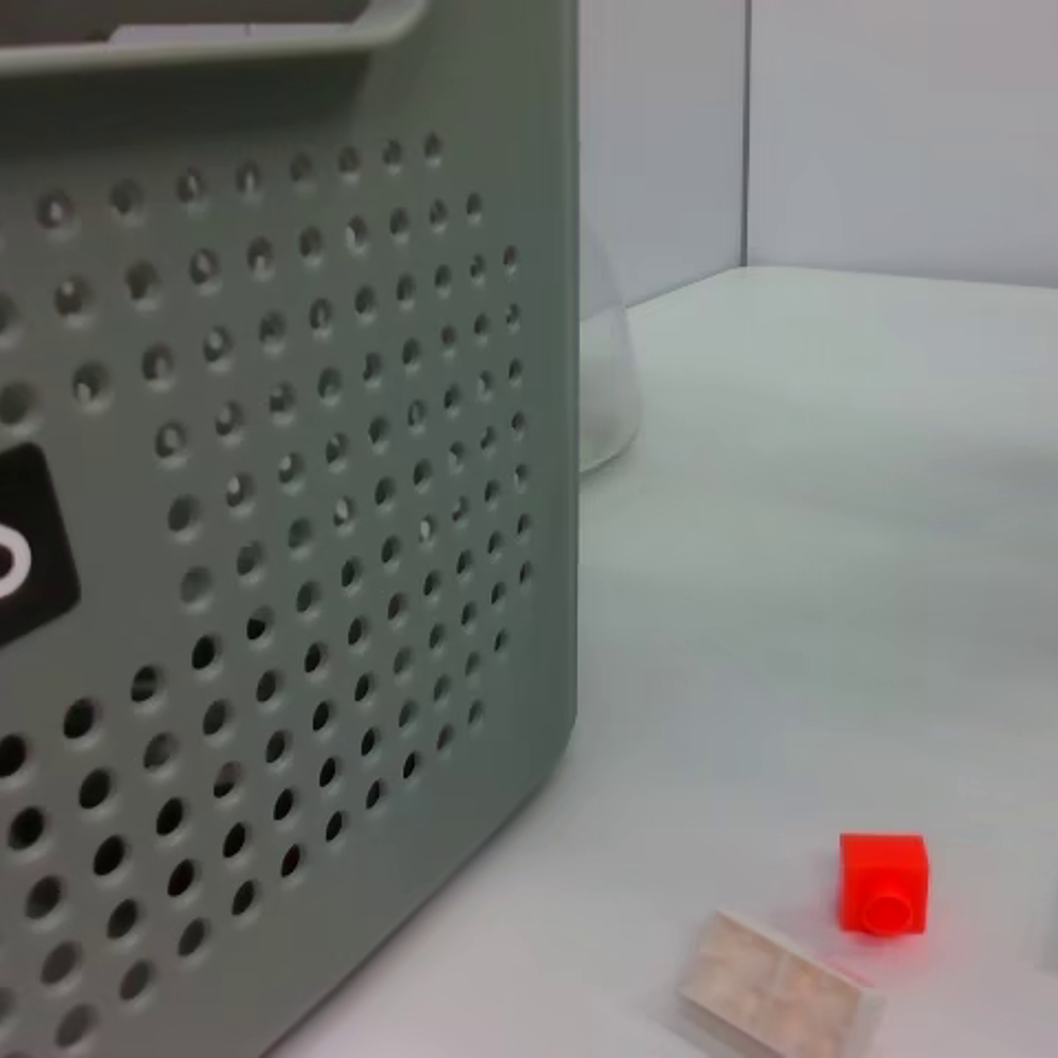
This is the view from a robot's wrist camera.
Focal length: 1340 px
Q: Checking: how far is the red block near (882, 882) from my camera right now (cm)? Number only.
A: 25
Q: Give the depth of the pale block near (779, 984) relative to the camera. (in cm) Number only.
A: 22
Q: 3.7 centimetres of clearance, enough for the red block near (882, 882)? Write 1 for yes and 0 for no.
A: 1
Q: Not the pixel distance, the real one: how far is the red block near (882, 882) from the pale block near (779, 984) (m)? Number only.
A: 0.03
